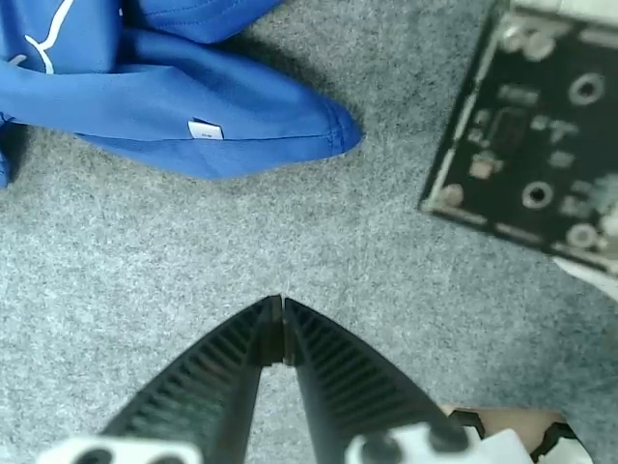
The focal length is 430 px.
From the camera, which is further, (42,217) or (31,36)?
(42,217)

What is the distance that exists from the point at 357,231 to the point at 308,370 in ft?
0.44

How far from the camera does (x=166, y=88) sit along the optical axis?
176 mm

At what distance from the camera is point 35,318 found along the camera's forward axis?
0.873 ft

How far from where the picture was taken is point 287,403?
260 millimetres

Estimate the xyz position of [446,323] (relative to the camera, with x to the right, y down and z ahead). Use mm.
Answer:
(74, 48, 234)

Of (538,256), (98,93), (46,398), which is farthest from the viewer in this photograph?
(46,398)

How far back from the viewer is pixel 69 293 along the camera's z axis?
0.852 feet

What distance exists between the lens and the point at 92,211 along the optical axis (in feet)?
0.81

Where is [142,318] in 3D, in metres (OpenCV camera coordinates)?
(-0.098, 0.050, 0.259)

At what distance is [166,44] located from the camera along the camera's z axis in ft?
0.61

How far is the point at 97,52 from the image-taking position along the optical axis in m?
0.17

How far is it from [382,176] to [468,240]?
5.5 cm

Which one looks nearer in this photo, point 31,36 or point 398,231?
point 31,36

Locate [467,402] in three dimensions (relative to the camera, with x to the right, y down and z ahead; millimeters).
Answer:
(88, 93, 241)

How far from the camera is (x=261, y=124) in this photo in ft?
0.64

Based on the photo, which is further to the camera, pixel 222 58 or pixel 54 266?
pixel 54 266

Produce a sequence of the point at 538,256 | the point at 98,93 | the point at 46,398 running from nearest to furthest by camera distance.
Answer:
the point at 98,93 < the point at 538,256 < the point at 46,398

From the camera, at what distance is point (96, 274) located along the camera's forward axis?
0.26m

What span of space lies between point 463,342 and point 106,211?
0.21m

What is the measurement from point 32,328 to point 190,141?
0.542 ft

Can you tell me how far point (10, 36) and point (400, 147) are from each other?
0.583 feet

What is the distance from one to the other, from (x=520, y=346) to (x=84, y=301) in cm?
24.9
